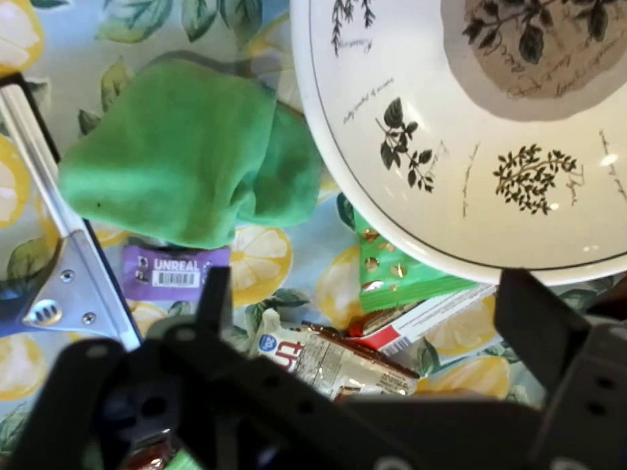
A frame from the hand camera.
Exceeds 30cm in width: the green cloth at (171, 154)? No
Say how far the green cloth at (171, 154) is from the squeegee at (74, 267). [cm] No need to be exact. 12
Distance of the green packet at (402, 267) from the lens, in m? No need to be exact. 0.36
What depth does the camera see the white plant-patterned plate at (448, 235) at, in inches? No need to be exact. 12
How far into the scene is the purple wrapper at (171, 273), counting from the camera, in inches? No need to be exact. 14
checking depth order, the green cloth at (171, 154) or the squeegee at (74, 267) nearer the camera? green cloth
